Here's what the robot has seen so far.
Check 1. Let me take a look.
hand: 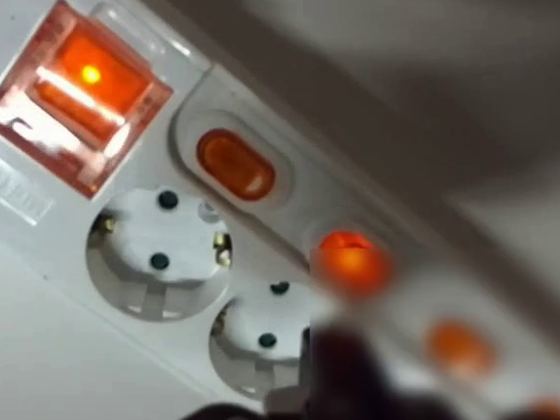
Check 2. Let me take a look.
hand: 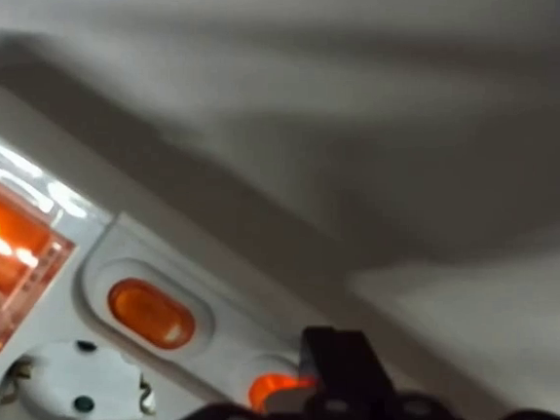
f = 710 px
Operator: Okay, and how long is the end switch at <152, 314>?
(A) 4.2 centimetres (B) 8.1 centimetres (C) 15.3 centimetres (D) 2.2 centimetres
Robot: (D)
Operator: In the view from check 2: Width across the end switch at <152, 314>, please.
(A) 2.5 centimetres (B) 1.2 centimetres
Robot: (B)
